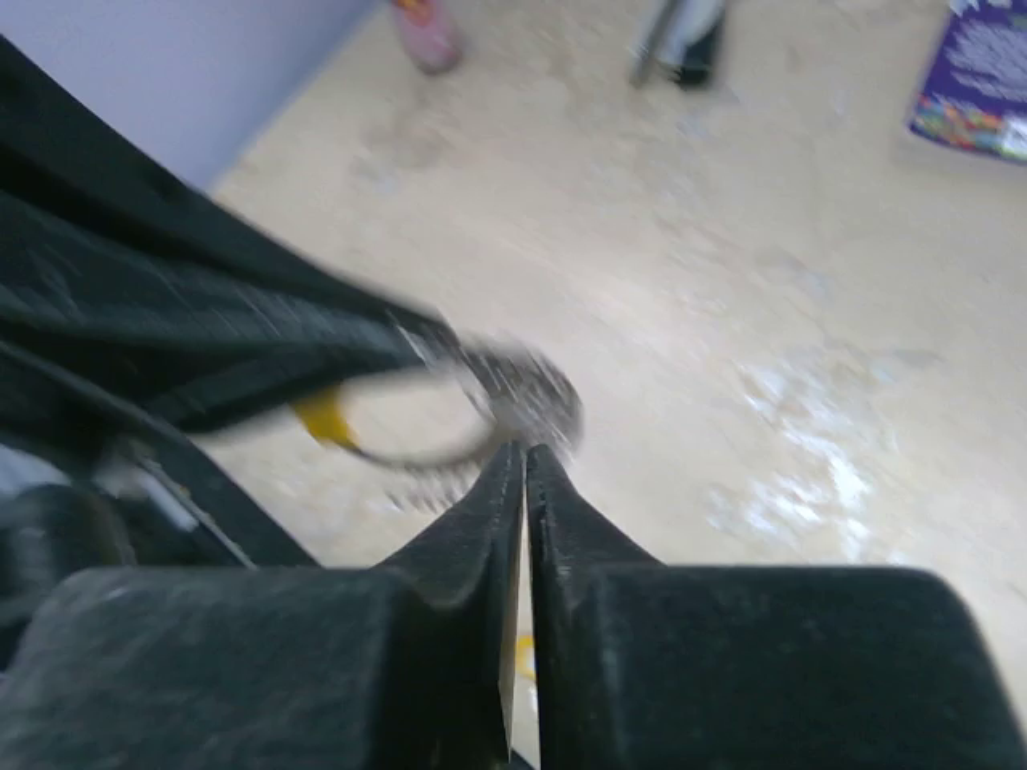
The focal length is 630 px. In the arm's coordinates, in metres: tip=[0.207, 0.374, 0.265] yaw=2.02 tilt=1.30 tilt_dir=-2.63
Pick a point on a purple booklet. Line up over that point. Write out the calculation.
Purple booklet: pixel (971, 100)
Spot straight below the gripper: (619, 579)
Gap right in the picture ≈ 0.253 m
Gap up in the picture ≈ 0.295 m
Picture right, in the arm's axes = (cos(yaw), sin(yaw)) = (cos(2.02), sin(2.02)) = (-0.434, 0.901)
Picture up, in the arm's axes = (-sin(yaw), cos(yaw)) = (-0.901, -0.434)
Move = gap right × picture right + gap up × picture up = 0.253 × (-0.434, 0.901) + 0.295 × (-0.901, -0.434) = (-0.376, 0.100) m
Goal = tip + move = (0.207, 0.374) + (-0.376, 0.100) = (-0.169, 0.474) m
Length of the move = √((-0.376)² + 0.100²) = 0.389 m
Lined up before the move (within 0.02 m)? 0.389 ≥ 0.02, so no
